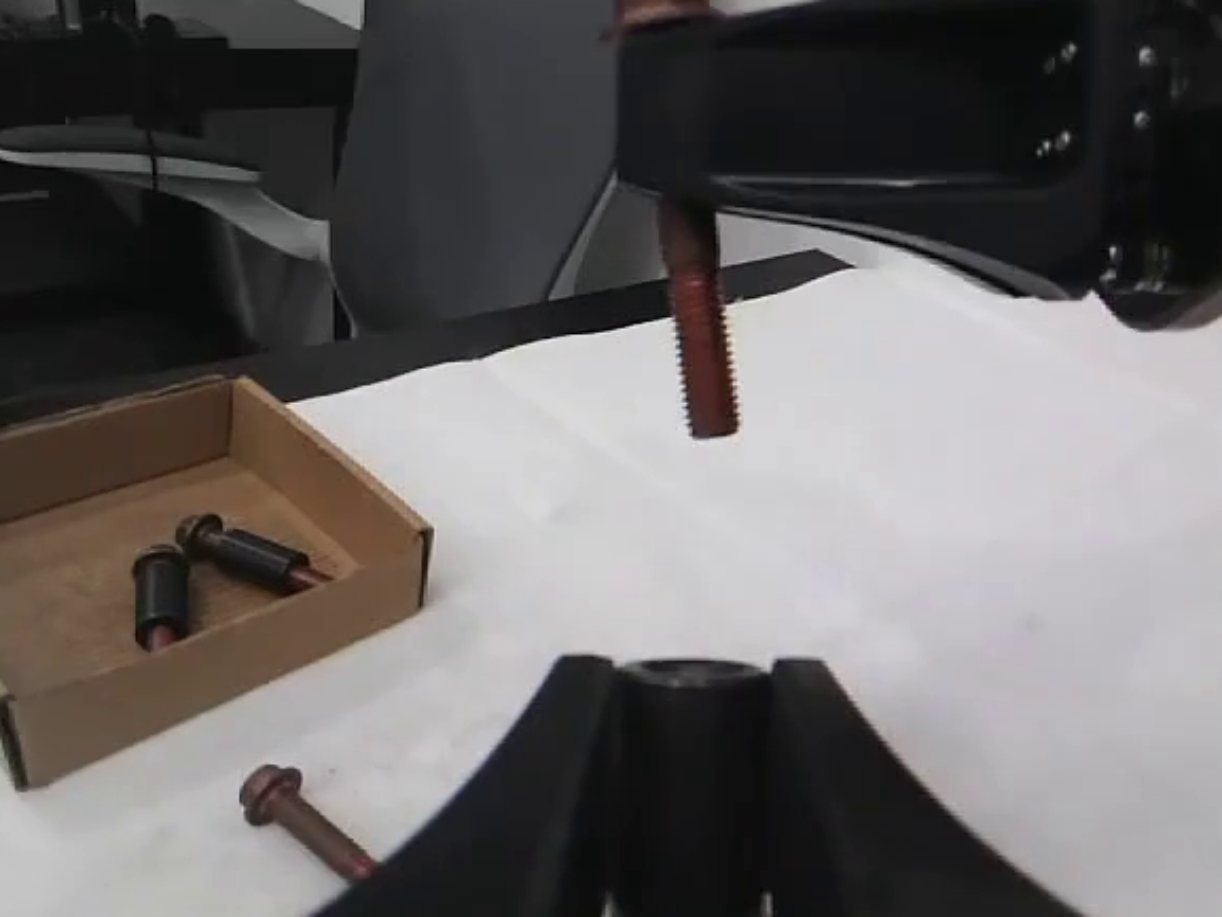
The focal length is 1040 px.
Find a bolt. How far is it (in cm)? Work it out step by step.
Position in the image: (267, 795)
Edge pixels: (246, 780), (366, 851)
Apparent size = √((366 - 246)² + (851 - 780)²) = 139 px
Actual size ≈ 4.4 cm
Distance from the camera = focal length × actual size / apparent size = 1040 × 4.4 / 139 = 32.9 cm
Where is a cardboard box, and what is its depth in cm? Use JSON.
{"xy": [98, 486], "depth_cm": 46.2}
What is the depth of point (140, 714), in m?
0.346
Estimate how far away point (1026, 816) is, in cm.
38.0
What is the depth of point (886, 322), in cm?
77.3
